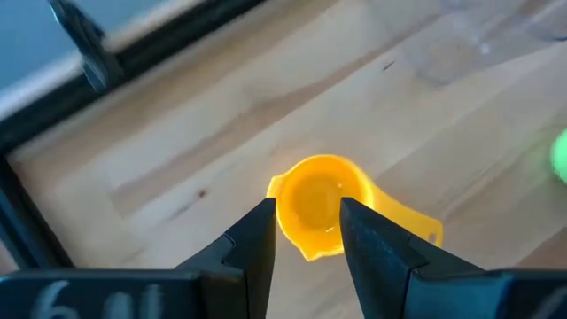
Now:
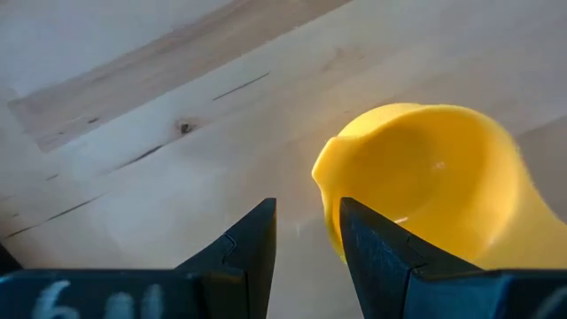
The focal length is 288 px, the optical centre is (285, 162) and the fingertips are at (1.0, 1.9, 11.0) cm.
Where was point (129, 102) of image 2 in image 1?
[172, 184]
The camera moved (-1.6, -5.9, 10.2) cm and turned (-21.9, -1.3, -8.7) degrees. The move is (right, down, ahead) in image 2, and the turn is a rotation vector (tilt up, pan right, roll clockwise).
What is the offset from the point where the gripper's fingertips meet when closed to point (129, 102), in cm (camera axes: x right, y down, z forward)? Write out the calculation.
Same point in image 1: (172, 184)
Lens distortion: small
With the camera's turn undone = (172, 184) rotated by (21.9, 1.3, 8.7) degrees = (180, 53)
Disparity in x = 180 - 129 = 51 px
Pixels from centre = 180 - 285 = -105 px
Depth = (focal length × move right - pixels from centre × move ahead) / disparity = (288 × (-1.6) - (-105) × 10.2) / 51 = (-460.8 - (-1071)) / 51 = 610.2 / 51 = 12.0 cm
Right of the camera = (x - centre x) × depth / focal length = (129 - 285) × 12.0 / 288 = -6.5 cm
Down from the camera = (y - centre y) × depth / focal length = (102 - 162) × 12.0 / 288 = -2.5 cm
From the fingertips = (right, down, depth) - fingertips = (-6.5, -2.5, 12.0) - (1.0, 1.9, 11.0) = (-7.5, -4.4, 1.0) cm
Between the fingers? no
